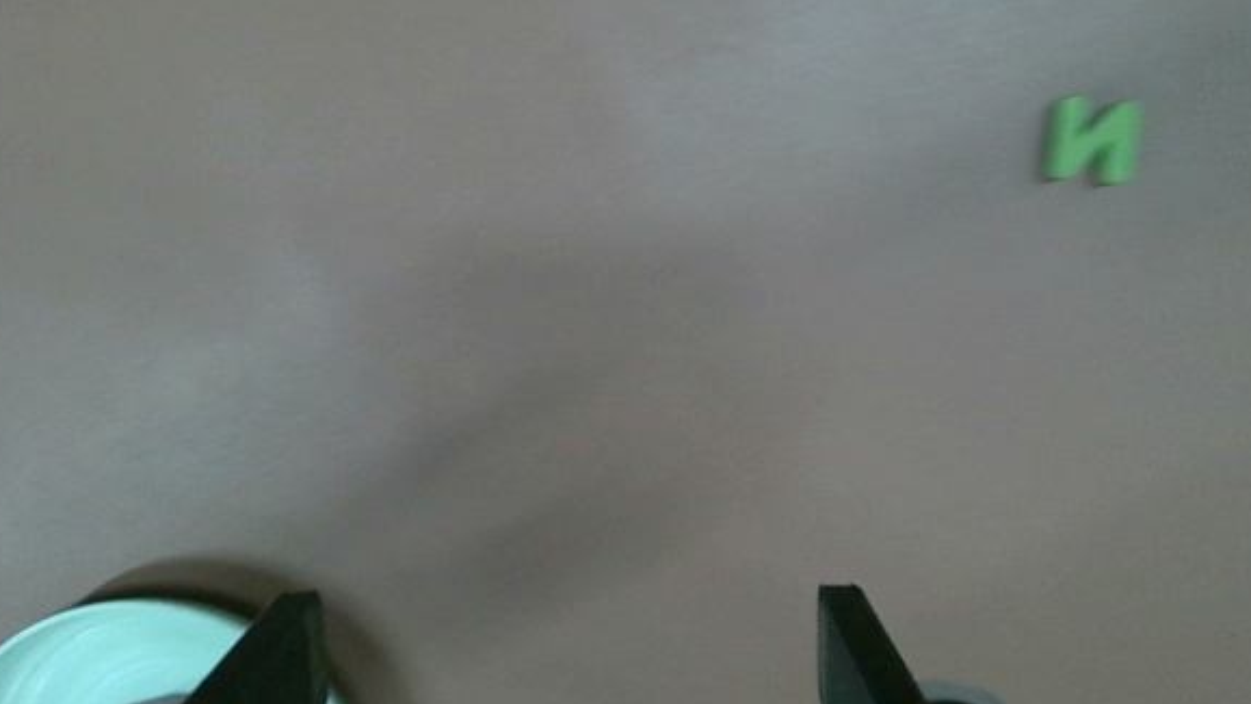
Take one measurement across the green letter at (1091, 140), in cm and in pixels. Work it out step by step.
Physical span ≈ 3.4 cm
Edge pixels: (1049, 136), (1137, 146)
Apparent span = √((1137 − 1049)² + (146 − 136)²) = 89 px
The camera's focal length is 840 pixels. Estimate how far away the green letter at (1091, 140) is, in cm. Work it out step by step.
Depth = focal length × physical span ÷ apparent span = 840 × 3.4 ÷ 89 = 32.1 cm
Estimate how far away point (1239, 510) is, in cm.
34.5
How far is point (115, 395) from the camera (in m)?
0.365
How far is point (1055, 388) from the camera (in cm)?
34.3
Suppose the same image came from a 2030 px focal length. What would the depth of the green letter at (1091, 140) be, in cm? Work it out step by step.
Depth = focal length × physical span ÷ apparent span = 2030 × 3.4 ÷ 89 = 77.6 cm
